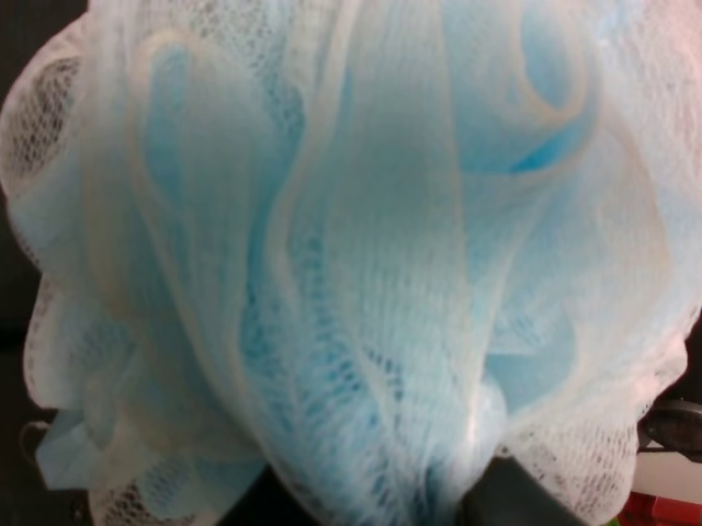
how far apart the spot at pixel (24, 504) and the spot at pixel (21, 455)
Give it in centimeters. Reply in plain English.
approx 2.1 cm
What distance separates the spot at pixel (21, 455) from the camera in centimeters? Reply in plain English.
It's roughly 28.0 cm from the lens.
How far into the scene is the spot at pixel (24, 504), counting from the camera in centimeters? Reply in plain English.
Its depth is about 28.0 cm.
